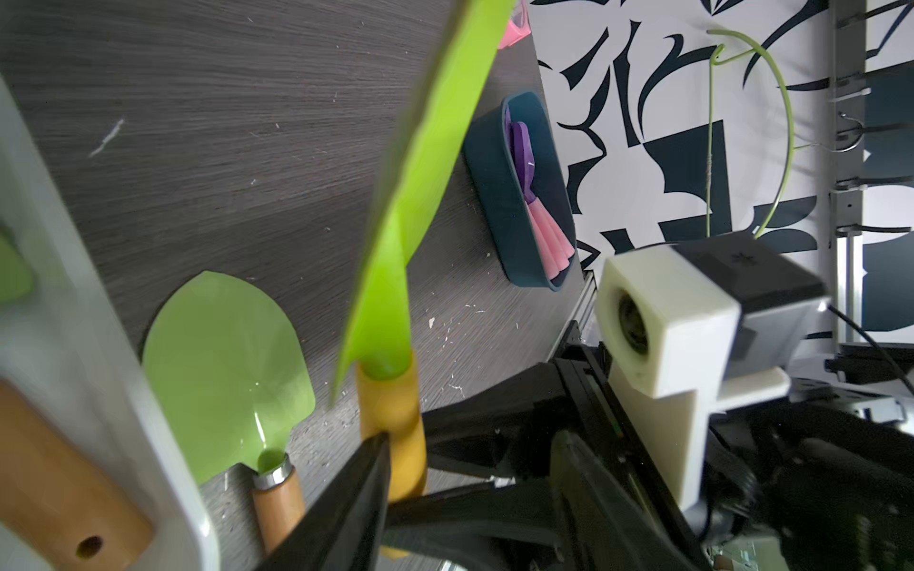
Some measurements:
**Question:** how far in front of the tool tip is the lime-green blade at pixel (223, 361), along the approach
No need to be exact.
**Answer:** 7 cm

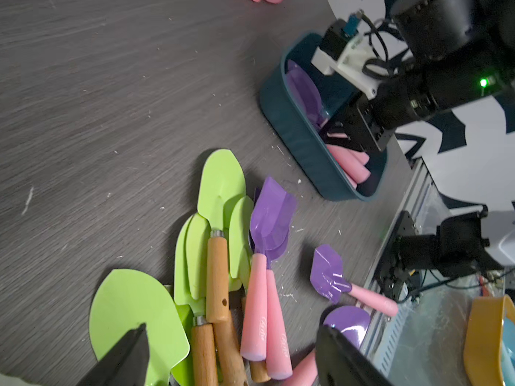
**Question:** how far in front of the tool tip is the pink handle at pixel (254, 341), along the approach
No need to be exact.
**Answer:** 9 cm

